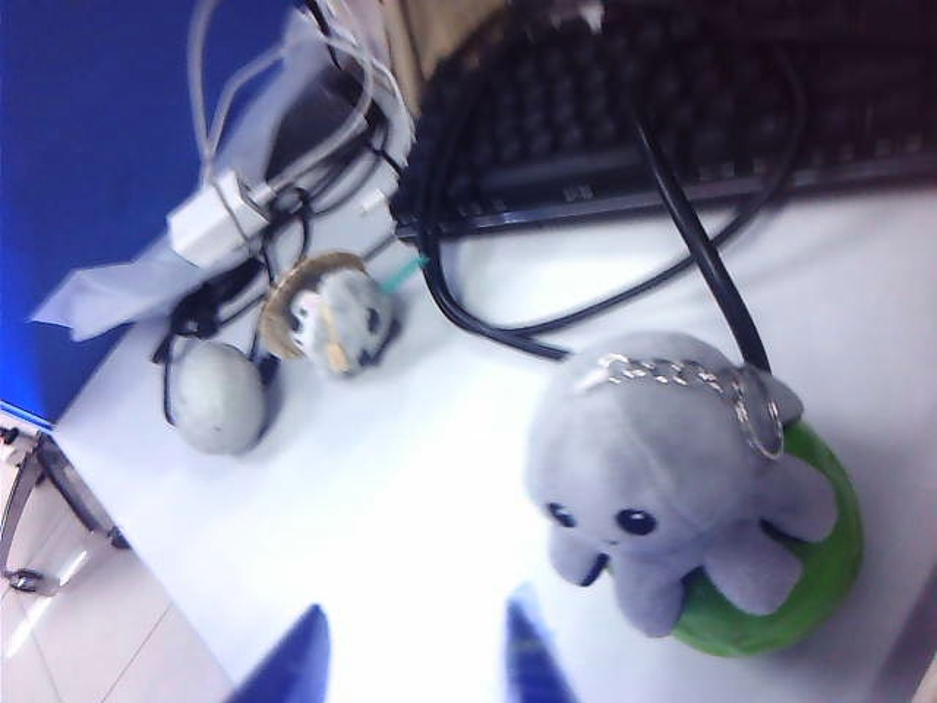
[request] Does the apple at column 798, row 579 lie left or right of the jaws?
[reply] right
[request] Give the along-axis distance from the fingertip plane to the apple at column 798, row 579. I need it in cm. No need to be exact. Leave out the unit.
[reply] 5
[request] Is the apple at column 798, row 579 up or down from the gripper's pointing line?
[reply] down
